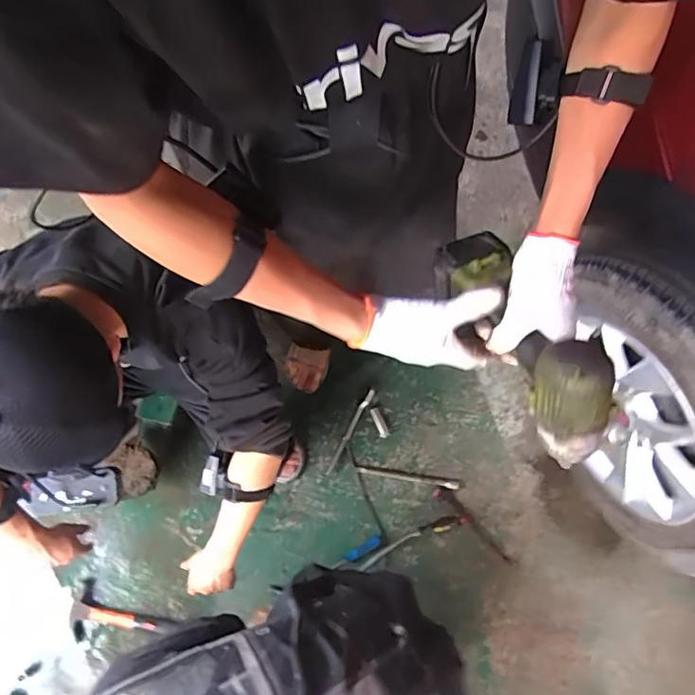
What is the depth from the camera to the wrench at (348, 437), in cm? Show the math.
Opposite edges: (374, 389), (326, 471)
Actual size across the line of sight ≈ 23.0 cm
Size in the image = √((374 - 326)² + (471 - 389)²) = 95 px
Focal length ≈ 540 px
Distance = focal length · actual size / size in the image = 540 · 23.0 / 95 = 130.7 cm
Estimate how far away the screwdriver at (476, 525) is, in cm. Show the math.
Opposite edges: (437, 487), (514, 562)
Actual size across the line of sight ≈ 25.3 cm
Size in the image = √((514 - 437)² + (562 - 487)²) = 107 px
Distance = focal length · actual size / size in the image = 540 · 25.3 / 107 = 127.7 cm
